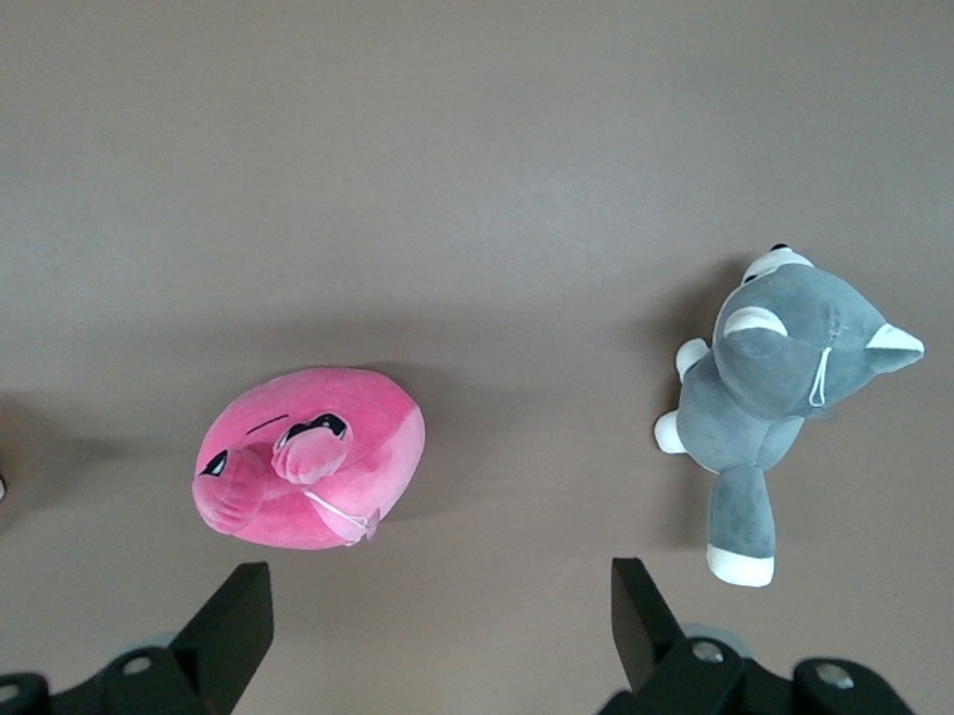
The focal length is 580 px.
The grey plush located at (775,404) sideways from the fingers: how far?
right: 0.233 m

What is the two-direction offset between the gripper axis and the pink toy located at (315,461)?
left: 0.092 m and down: 0.028 m

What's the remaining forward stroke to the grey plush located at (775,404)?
0.262 m

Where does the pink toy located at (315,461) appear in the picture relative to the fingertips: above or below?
above

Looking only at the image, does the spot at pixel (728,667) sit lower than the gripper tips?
yes

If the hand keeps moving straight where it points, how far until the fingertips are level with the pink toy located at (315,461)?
0.200 m

